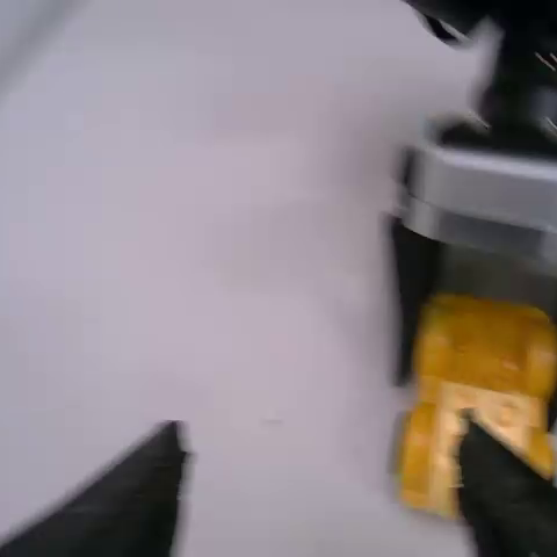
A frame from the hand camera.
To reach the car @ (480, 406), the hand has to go right.
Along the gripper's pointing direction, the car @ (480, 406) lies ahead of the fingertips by 59 mm.
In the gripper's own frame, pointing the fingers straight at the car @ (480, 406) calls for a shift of 60 mm right and 41 mm down.
